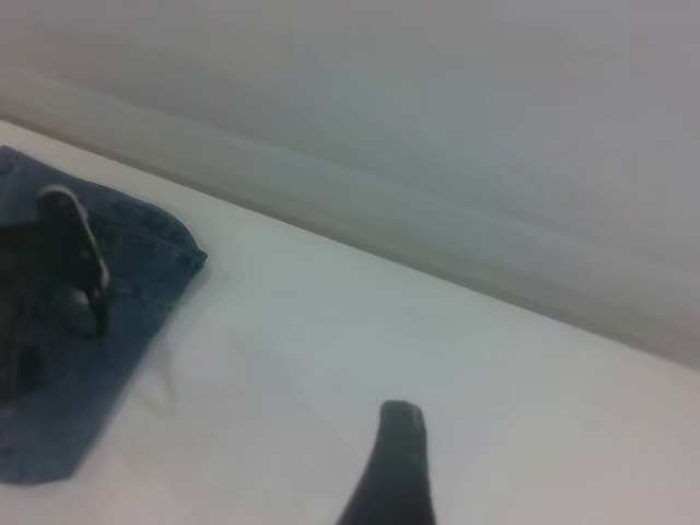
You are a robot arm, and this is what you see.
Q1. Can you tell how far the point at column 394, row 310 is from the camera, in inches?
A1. 26.4 inches or so.

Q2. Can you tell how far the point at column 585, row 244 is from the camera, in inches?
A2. 26.9 inches or so.

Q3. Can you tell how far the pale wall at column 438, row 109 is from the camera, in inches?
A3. 23.6 inches or so.

